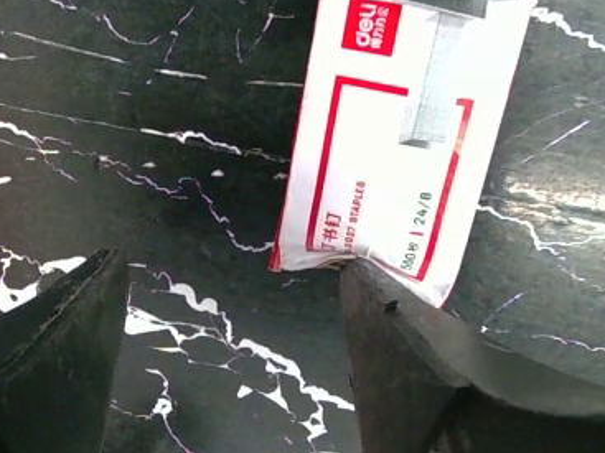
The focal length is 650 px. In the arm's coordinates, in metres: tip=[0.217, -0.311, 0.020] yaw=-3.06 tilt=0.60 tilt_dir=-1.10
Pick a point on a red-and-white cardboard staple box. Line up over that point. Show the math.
Red-and-white cardboard staple box: pixel (403, 144)
Going straight down, the gripper lands at: (241, 249)
Offset right in the picture ~ 0.036 m
Offset up in the picture ~ 0.033 m
Picture right, in the arm's axes = (cos(yaw), sin(yaw)) = (cos(-3.06), sin(-3.06)) = (-0.997, -0.082)
Picture up, in the arm's axes = (-sin(yaw), cos(yaw)) = (0.082, -0.997)
Move = offset right * picture right + offset up * picture up = 0.036 * (-0.997, -0.082) + 0.033 * (0.082, -0.997) = (-0.033, -0.036) m
Target = tip + move = (0.217, -0.311) + (-0.033, -0.036) = (0.184, -0.347) m
Distance to move = sqrt((-0.033)**2 + (-0.036)**2) = 0.049 m
Already lined up (within 0.02 m)? 0.049 >= 0.02, so no
